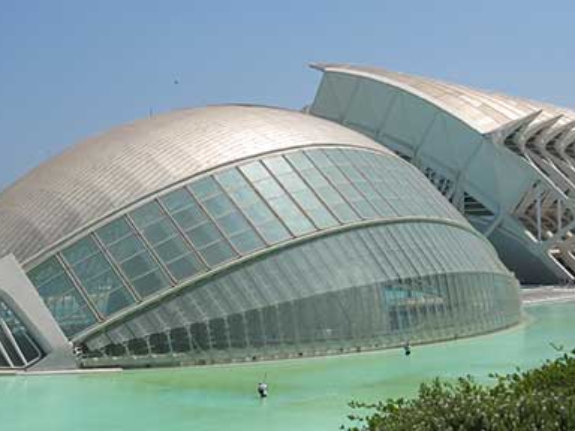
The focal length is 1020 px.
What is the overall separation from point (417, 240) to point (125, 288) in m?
9.96

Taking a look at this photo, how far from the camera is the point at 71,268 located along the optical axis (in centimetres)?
2584

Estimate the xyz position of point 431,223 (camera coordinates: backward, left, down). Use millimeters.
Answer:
(-32791, -4611, 263)

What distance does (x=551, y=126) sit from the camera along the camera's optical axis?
72450 mm

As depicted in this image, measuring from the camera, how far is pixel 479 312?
32903mm

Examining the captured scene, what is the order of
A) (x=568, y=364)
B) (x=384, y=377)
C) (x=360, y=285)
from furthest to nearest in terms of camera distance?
(x=360, y=285)
(x=384, y=377)
(x=568, y=364)

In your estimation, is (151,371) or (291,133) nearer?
(151,371)

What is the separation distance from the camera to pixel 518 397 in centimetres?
957

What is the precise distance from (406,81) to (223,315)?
169ft

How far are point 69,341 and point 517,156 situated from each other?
49147 millimetres

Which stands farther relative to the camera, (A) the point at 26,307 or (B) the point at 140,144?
(B) the point at 140,144

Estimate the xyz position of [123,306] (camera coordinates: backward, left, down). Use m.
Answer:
(-25.41, 4.10, 2.26)

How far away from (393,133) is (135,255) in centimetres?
4940

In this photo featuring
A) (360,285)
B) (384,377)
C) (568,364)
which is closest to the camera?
(568,364)

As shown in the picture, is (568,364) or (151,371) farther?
(151,371)

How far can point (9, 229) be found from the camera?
2706 cm

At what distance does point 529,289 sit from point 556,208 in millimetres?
13562

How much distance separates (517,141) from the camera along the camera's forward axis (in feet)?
231

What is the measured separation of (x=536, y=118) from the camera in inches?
2886

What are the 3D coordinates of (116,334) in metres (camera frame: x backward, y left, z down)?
(-25.19, 4.25, 2.95)

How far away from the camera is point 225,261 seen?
2659cm

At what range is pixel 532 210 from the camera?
7222 cm

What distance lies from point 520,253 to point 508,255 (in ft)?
4.11
